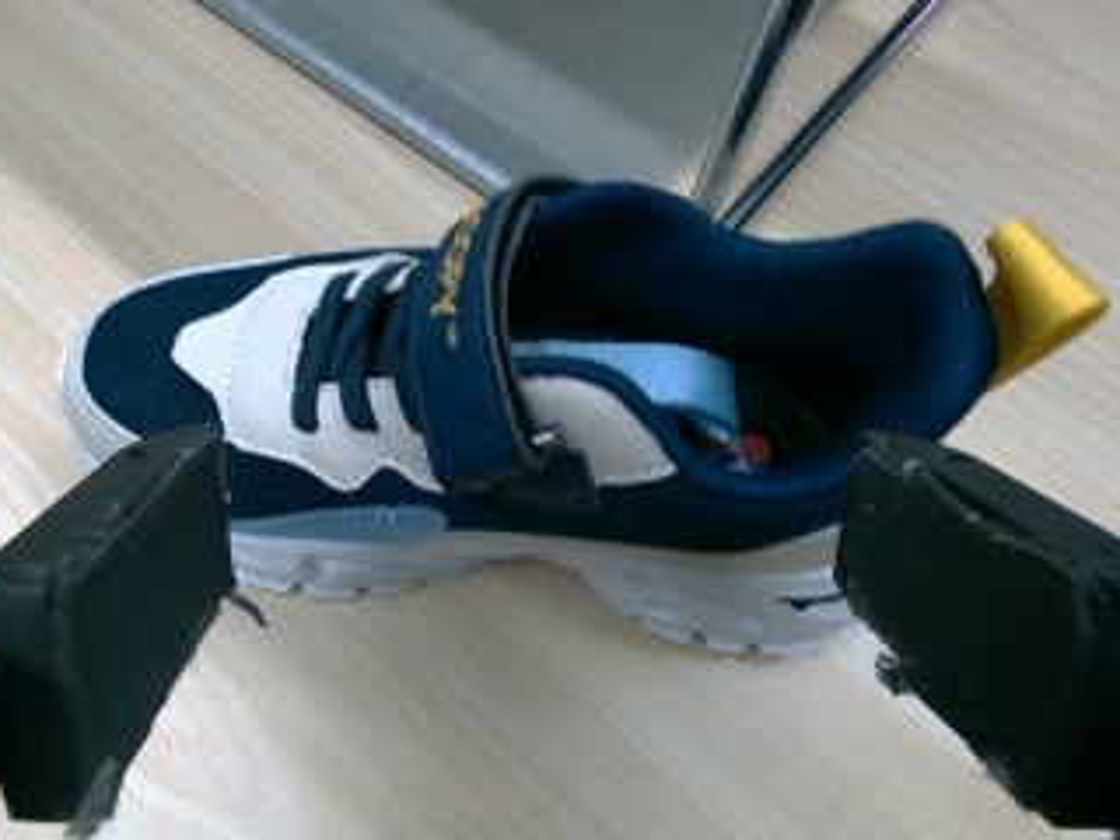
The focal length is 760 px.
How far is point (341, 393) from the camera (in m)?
0.16
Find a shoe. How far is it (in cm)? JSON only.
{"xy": [579, 390], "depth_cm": 13.2}
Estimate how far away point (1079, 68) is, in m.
0.32
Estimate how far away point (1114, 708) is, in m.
0.06
